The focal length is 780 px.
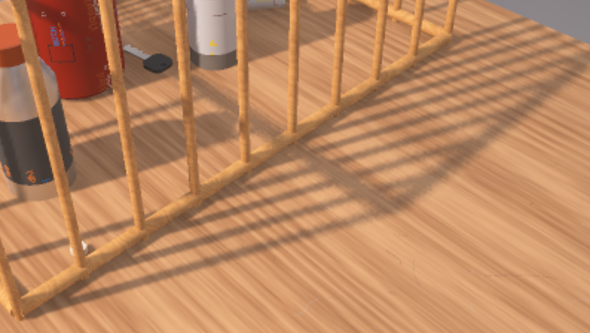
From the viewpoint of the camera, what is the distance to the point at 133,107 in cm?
59.2

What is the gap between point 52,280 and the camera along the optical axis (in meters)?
0.448

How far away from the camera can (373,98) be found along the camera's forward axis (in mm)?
606

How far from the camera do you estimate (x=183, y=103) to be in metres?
0.456

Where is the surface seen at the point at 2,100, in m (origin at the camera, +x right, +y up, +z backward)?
(-0.179, 0.041, -0.458)

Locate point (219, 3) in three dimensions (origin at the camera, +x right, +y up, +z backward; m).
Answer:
(-0.058, 0.125, -0.591)

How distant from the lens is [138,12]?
0.698m

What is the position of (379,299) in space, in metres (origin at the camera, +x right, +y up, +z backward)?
(0.048, -0.077, -0.462)

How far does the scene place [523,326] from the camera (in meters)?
0.452

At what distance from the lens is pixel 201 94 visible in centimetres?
60.7

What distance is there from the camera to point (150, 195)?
0.520 meters

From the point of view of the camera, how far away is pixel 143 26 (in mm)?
681
